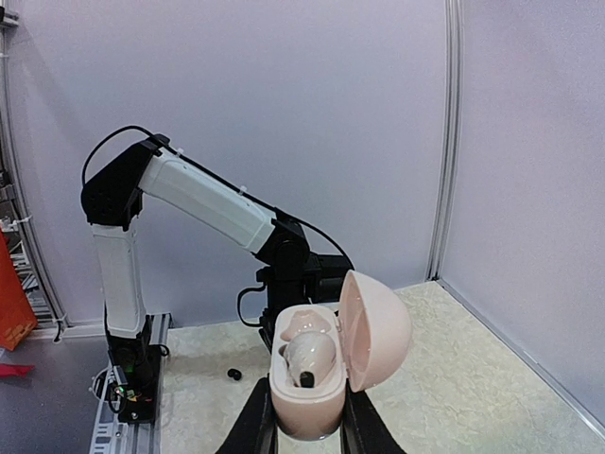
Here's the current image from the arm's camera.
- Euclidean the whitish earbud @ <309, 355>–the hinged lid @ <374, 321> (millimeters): 19
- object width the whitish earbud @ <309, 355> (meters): 0.013
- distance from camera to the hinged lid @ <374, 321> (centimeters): 7.8
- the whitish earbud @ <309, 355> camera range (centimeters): 7.9
